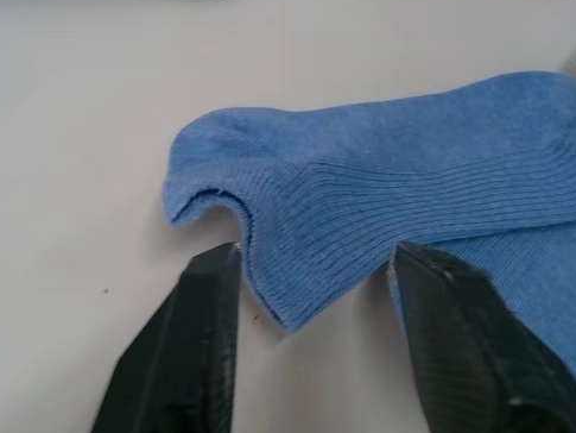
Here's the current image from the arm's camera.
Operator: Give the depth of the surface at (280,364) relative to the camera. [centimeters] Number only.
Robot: 12.6
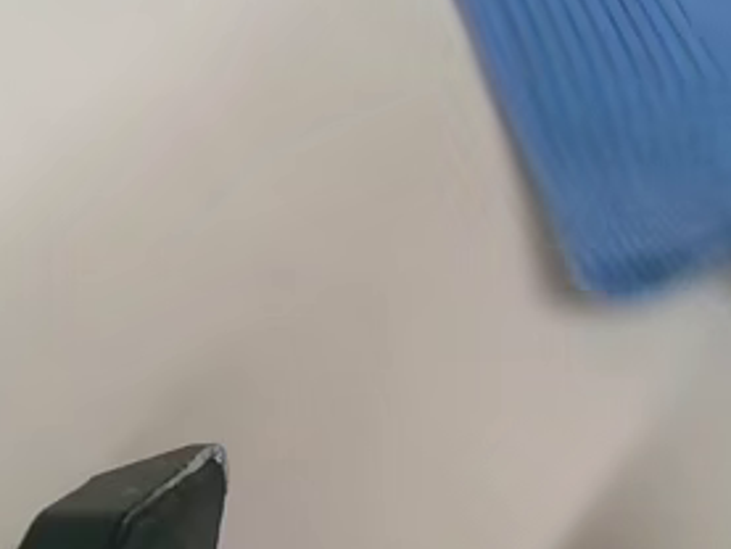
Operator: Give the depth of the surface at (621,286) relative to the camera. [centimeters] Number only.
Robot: 14.8
